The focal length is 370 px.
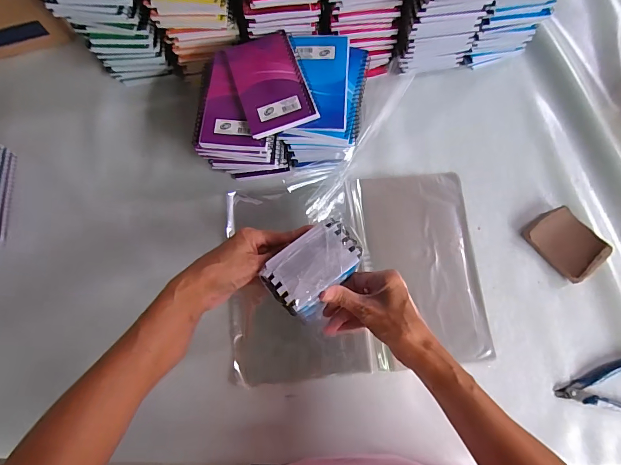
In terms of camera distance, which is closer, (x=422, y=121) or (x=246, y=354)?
(x=246, y=354)

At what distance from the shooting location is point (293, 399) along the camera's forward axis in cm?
46.0

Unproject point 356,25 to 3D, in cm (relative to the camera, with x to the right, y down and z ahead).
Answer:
(6.1, -27.8, 49.3)

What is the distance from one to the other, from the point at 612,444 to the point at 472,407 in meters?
0.271

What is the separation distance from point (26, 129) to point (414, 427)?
72.0 centimetres

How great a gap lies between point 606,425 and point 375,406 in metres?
0.274

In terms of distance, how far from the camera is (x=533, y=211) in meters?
0.513

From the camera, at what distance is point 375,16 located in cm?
48.6

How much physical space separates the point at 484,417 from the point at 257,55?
1.527 ft

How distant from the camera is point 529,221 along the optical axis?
50.5cm

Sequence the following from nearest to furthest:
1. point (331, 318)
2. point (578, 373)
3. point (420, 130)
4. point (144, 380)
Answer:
point (144, 380), point (331, 318), point (578, 373), point (420, 130)

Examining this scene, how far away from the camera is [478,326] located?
475 millimetres

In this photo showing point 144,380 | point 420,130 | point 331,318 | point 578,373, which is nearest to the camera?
point 144,380

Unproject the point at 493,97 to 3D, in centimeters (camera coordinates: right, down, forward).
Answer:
(28.4, -20.9, 57.0)

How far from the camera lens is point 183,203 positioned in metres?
0.535

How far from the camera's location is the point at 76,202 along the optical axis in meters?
0.532

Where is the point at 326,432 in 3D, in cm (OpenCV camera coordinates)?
(2.0, 24.2, 44.4)

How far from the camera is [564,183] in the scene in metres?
0.528

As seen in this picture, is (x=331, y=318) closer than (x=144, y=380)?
No

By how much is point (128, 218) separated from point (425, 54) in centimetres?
48.9

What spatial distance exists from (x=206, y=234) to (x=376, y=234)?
0.238m

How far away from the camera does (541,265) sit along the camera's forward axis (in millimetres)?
491

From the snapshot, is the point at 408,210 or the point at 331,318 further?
the point at 408,210
